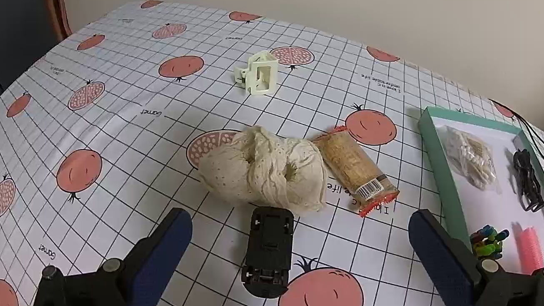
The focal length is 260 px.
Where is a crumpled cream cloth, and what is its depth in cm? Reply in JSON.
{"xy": [263, 170], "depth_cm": 19.9}
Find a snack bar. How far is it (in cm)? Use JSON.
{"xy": [354, 172], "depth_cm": 23.3}
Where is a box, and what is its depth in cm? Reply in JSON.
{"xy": [440, 168], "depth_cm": 26.0}
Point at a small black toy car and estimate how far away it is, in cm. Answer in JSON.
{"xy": [269, 251], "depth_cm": 17.6}
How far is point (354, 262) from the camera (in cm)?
19.9
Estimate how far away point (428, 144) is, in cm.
29.2
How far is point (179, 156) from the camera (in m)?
0.246
